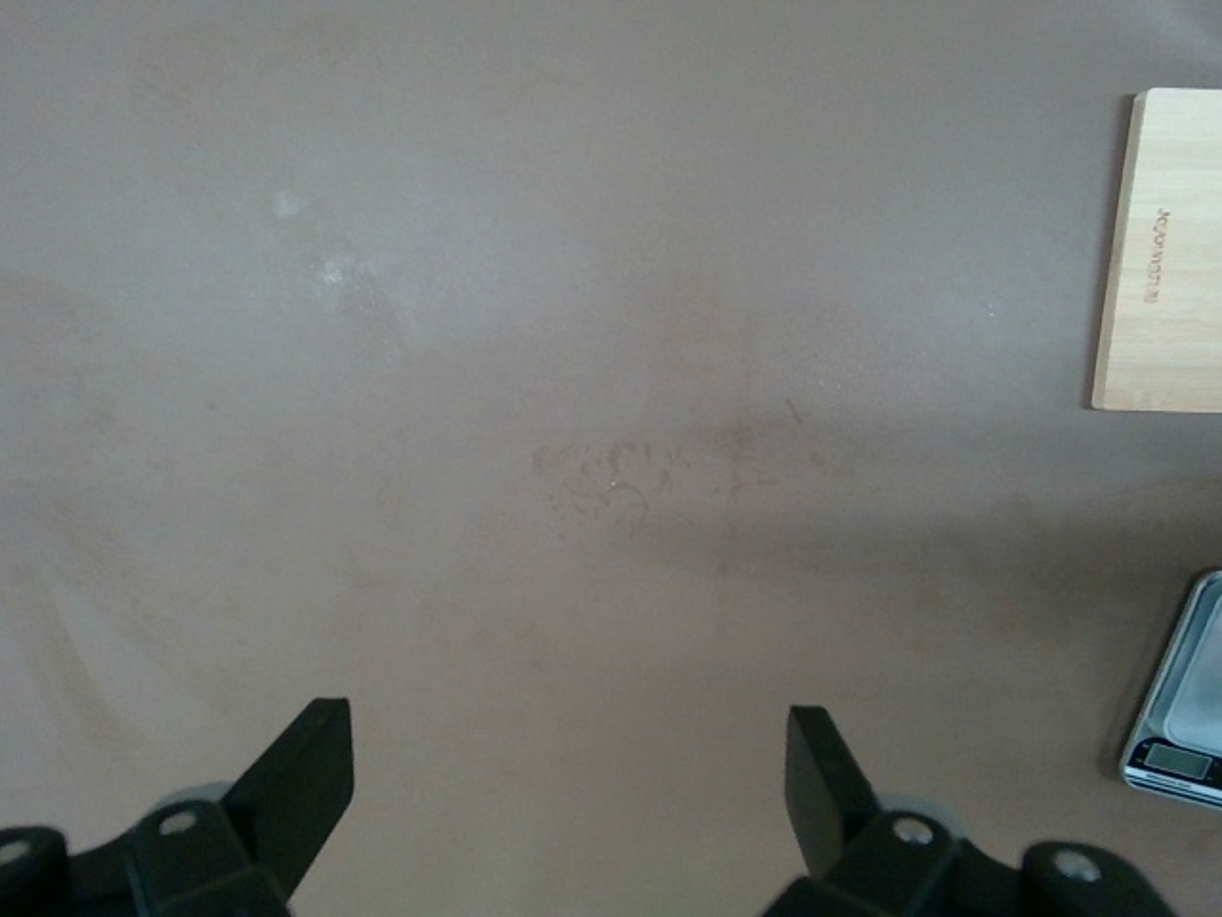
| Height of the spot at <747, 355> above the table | 0 centimeters |
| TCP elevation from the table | 44 centimeters |
